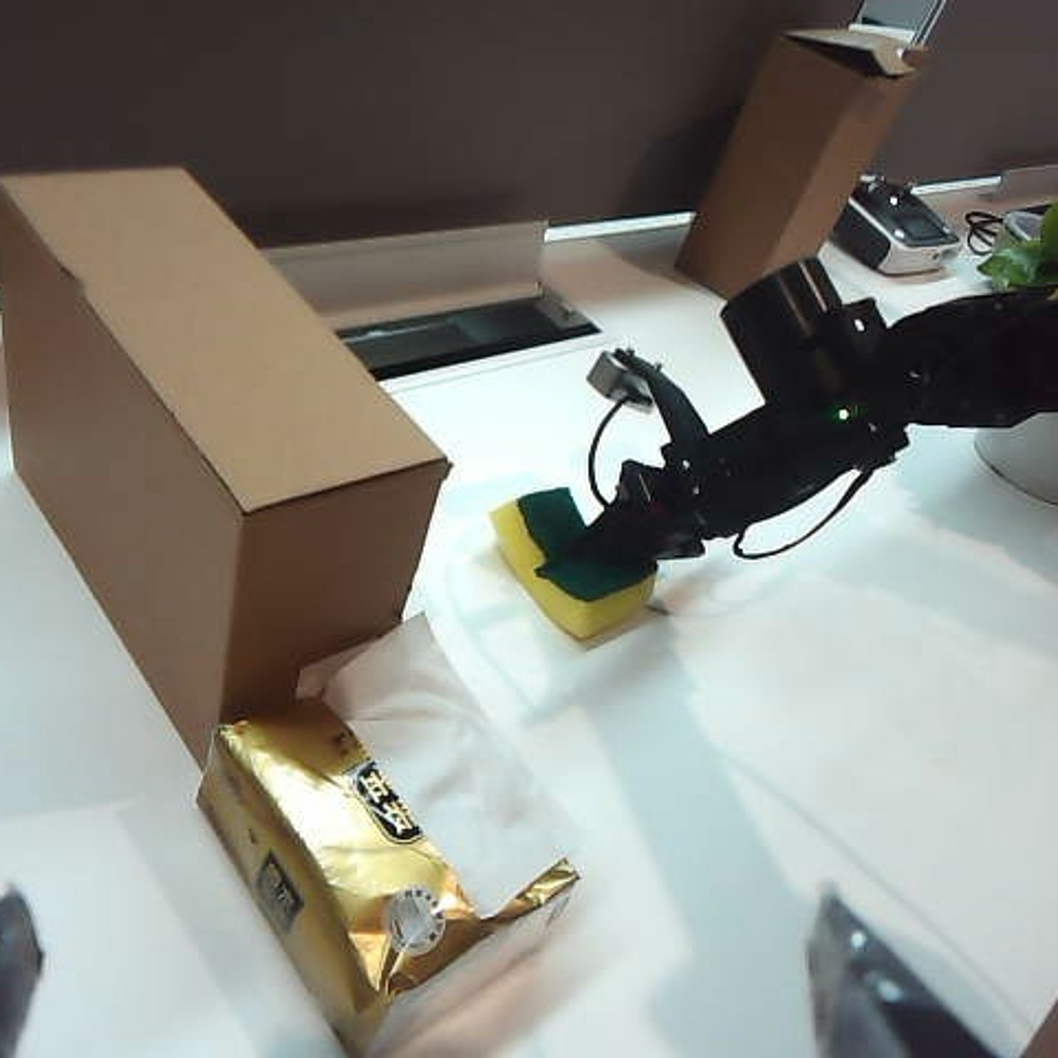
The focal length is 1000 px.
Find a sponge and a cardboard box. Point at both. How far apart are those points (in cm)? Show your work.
Sponge: at (565, 569), depth: about 60.0 cm
Cardboard box: at (214, 441), depth: about 36.5 cm
Offset across the image: about 15.0 cm
Depth offset = 60.0 - 36.5 = 23.5 cm
Distance = sqrt(offset across the image^2 + depth offset^2) = sqrt(15.0^2 + 23.5^2) = 27.9 cm
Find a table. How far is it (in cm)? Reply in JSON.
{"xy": [940, 730], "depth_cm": 64.0}
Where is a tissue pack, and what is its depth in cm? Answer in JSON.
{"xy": [378, 871], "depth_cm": 38.3}
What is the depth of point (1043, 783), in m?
0.631
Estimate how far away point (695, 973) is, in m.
0.462
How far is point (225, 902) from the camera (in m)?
0.421
